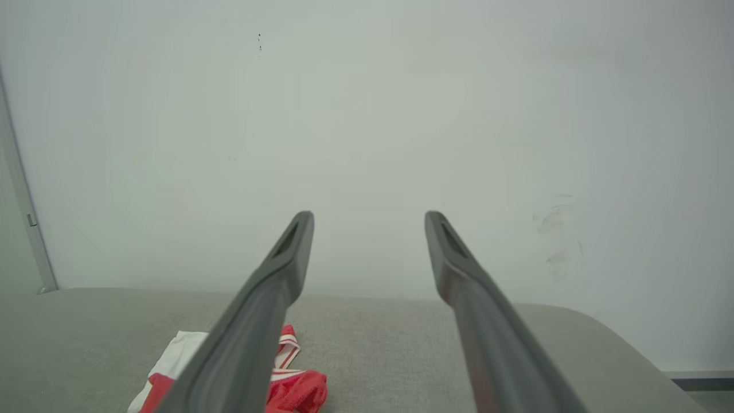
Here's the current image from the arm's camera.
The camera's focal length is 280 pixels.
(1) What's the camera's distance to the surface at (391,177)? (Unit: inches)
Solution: 25.0 inches
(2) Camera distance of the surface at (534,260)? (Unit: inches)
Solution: 25.3 inches
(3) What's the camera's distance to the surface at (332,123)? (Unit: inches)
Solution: 24.6 inches
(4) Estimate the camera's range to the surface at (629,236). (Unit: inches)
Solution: 24.1 inches
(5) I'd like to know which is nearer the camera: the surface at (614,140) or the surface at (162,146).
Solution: the surface at (614,140)
